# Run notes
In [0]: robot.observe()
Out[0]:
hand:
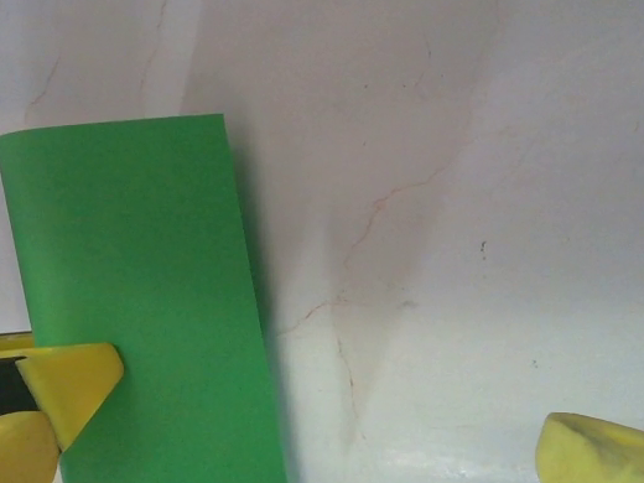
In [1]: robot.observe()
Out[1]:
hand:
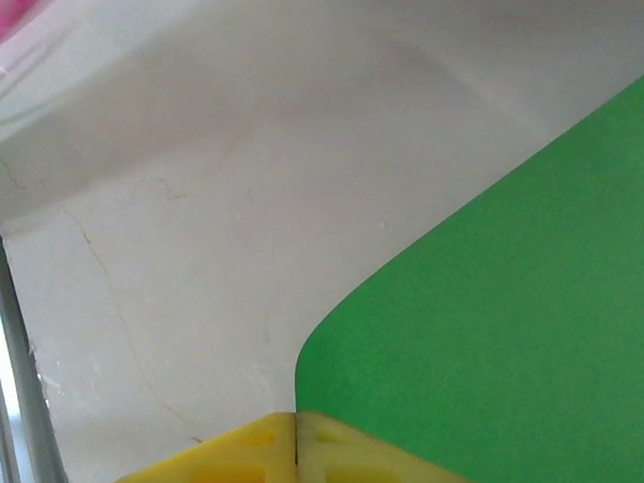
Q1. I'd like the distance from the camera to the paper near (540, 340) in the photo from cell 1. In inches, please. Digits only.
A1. 5.2

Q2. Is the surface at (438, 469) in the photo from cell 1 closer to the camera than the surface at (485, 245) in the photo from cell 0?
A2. Yes.

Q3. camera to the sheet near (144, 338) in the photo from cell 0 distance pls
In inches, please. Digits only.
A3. 7.7

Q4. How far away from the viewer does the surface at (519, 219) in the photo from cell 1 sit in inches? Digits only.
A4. 5.8

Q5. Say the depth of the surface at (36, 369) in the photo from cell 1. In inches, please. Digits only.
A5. 8.9

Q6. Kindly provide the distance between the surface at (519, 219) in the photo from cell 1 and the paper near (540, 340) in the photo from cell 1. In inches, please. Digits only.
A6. 1.4

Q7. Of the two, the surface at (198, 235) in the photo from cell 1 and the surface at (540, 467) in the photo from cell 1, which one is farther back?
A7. surface at (198, 235) in the photo from cell 1

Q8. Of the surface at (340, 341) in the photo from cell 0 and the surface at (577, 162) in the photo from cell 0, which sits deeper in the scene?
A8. surface at (340, 341) in the photo from cell 0

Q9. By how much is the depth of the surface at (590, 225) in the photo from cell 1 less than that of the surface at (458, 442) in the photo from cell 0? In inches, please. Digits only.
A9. 1.6

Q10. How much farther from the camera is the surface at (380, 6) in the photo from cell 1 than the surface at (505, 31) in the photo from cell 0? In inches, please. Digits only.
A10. 2.2

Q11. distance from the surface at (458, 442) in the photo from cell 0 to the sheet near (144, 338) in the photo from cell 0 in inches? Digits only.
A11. 5.1

